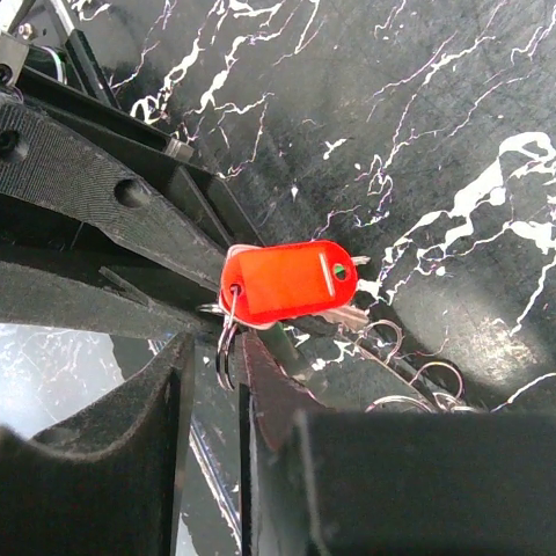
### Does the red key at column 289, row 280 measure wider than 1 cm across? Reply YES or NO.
YES

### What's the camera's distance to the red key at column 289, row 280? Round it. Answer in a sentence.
Measured from the camera, the red key at column 289, row 280 is 6 in away.

